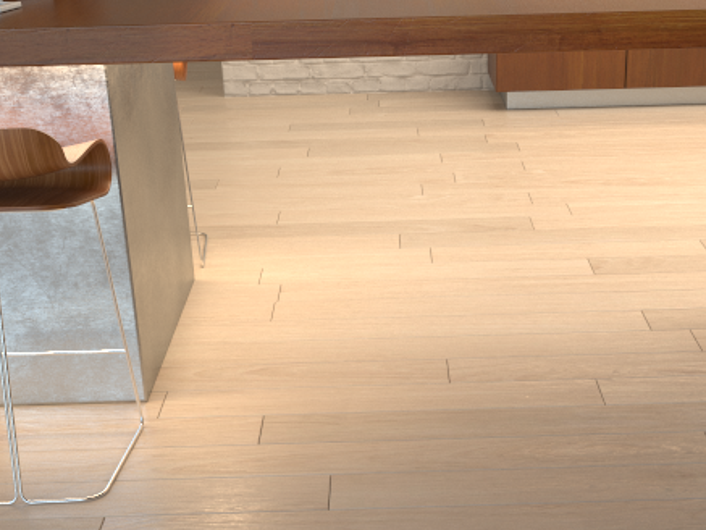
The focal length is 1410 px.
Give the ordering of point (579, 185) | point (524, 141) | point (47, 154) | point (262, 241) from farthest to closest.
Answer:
1. point (524, 141)
2. point (579, 185)
3. point (262, 241)
4. point (47, 154)

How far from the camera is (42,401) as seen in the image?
11.6ft

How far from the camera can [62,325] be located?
11.4 ft

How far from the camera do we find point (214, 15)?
304cm

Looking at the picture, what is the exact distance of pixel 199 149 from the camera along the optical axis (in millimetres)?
6324

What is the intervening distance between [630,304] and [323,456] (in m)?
1.32

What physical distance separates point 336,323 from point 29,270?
95cm

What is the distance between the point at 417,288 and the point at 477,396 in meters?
0.90

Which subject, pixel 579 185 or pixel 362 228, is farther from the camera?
pixel 579 185

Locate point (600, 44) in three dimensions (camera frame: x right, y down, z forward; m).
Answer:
(0.49, -0.43, 2.93)

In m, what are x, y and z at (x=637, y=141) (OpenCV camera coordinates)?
(1.21, -0.51, 6.19)

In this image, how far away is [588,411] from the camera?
132 inches

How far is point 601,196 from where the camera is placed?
209 inches

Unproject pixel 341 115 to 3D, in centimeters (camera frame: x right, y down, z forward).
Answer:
(-5, -68, 694)

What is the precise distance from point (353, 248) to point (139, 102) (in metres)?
1.24

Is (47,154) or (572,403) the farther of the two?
(572,403)

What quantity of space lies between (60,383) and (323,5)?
1.11 metres

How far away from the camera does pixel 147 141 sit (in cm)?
378

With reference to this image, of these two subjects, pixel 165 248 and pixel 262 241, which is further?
pixel 262 241

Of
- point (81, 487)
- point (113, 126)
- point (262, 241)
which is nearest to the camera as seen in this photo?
point (81, 487)

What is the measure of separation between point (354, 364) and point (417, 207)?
1616 mm

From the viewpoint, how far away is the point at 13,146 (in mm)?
2803

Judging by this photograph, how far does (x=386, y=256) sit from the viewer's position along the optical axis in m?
4.67
